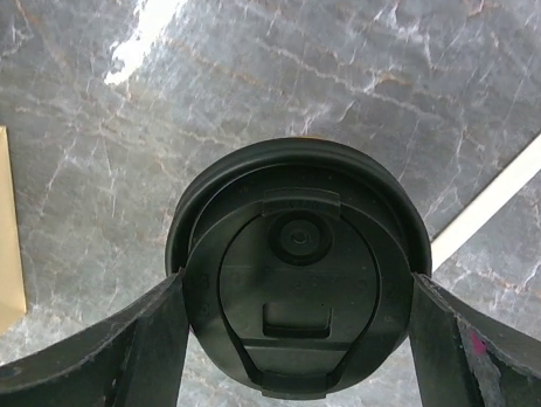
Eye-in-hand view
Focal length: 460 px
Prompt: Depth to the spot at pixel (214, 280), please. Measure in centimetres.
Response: The camera is 13.7 centimetres from the spot at pixel (214, 280).

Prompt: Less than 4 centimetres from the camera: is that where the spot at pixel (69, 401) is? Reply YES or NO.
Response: NO.

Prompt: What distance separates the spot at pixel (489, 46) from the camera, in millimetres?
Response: Somewhere near 207 millimetres.

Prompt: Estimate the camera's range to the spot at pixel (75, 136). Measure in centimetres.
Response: The depth is 24.2 centimetres.

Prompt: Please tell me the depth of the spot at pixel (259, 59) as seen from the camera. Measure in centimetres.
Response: 22.0 centimetres, roughly.

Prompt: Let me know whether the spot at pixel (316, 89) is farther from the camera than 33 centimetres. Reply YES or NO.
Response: NO.

